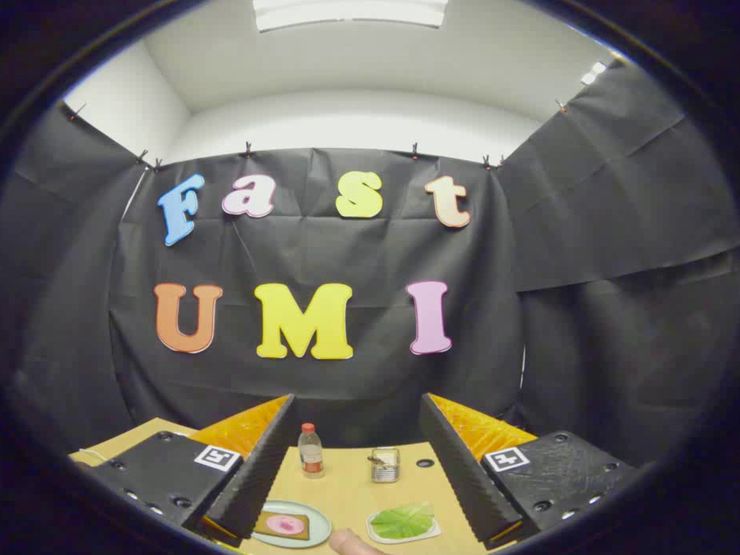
pixel (445, 261) vs the small metal toaster at (385, 464), which is further away
Pixel (445, 261)

the red cap at (309, 427) vs pixel (499, 157), which is further away
Pixel (499, 157)

What depth does the camera see pixel (322, 393) at?
~32.5 inches

Depth reading at pixel (156, 363)?
~27.6 inches

How far back from the lens is pixel (304, 321)?
~34.9 inches

Would you say pixel (415, 400) lies more than 20 inches from where the camera is? Answer yes or no.
Yes

